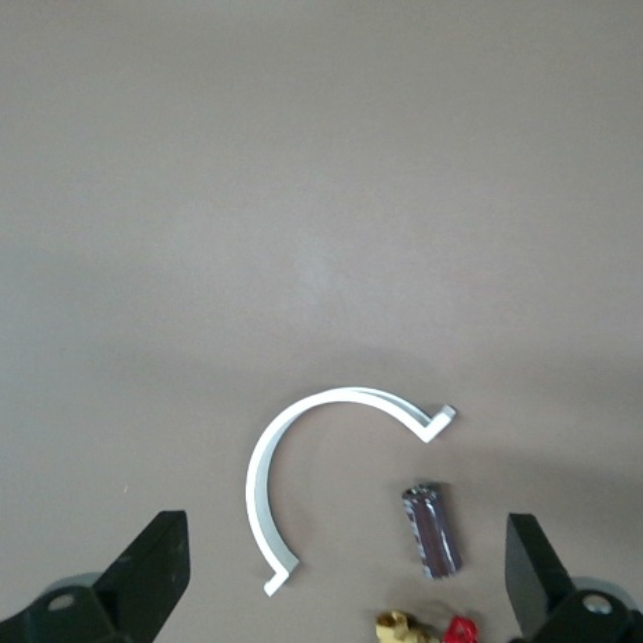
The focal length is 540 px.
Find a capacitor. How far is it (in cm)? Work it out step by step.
Position in the image: (432, 529)
Edges: (419, 483), (444, 577)
Apparent size = sqrt((444 - 419)^2 + (577 - 483)^2) = 97 px
Physical size ≈ 6.6 cm
Depth = focal length * physical size / apparent size = 540 * 6.6 / 97 = 36.7 cm
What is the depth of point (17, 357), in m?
0.48
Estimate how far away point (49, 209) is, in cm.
46.7
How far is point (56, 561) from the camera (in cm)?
47.6
